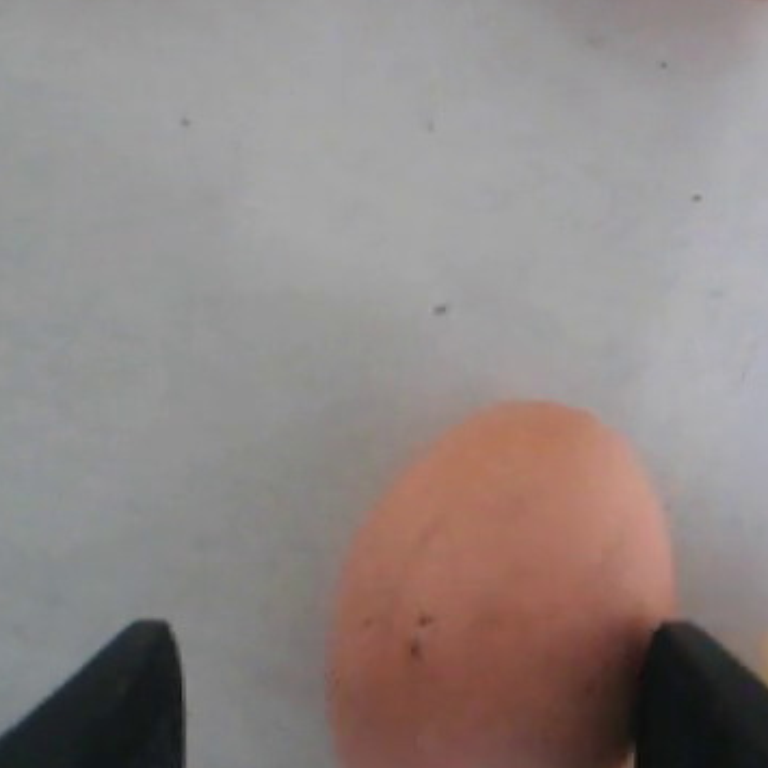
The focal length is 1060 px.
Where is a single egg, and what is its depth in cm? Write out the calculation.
Position in the image: (496, 632)
Opposite edges: (337, 580), (635, 679)
Size in the image = sqrt((635 - 337)**2 + (679 - 580)**2) = 314 px
Real size ~ 3.7 cm
Depth = focal length * real size / size in the image = 1060 * 3.7 / 314 = 12.5 cm
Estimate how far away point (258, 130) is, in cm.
15.6
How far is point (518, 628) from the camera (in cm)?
11.8
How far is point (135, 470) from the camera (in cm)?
15.7
